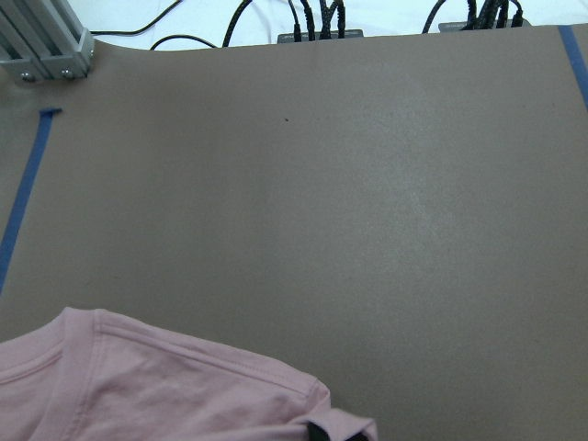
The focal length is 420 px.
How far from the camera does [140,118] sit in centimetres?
31.9

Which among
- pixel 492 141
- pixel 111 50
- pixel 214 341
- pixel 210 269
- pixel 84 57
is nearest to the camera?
pixel 214 341

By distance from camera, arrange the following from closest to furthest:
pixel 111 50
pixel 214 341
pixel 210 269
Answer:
pixel 214 341, pixel 210 269, pixel 111 50

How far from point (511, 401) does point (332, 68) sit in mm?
252

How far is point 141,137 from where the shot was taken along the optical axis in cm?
31.1

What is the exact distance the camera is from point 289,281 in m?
0.255

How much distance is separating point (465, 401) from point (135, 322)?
0.616ft

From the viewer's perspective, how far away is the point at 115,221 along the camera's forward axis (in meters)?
0.281

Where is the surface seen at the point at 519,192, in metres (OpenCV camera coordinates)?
(0.143, -0.017, 0.271)

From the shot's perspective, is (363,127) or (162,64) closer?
(363,127)

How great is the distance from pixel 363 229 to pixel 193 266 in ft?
0.356

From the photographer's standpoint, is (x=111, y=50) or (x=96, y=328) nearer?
(x=96, y=328)

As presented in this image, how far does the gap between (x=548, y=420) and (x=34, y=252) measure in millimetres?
313

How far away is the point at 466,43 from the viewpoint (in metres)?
0.331

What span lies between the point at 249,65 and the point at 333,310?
20.5 centimetres

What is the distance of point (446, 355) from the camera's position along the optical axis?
0.758 feet

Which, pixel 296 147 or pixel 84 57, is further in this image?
pixel 84 57

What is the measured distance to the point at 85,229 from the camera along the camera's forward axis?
28.0cm

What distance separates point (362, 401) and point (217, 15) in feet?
1.556

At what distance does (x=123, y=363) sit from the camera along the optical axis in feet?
0.787

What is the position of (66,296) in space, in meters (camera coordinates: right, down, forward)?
(-0.140, 0.047, 0.260)

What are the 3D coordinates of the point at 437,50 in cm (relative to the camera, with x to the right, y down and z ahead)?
(11.1, -13.1, 33.0)

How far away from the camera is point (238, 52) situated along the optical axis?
0.343 metres
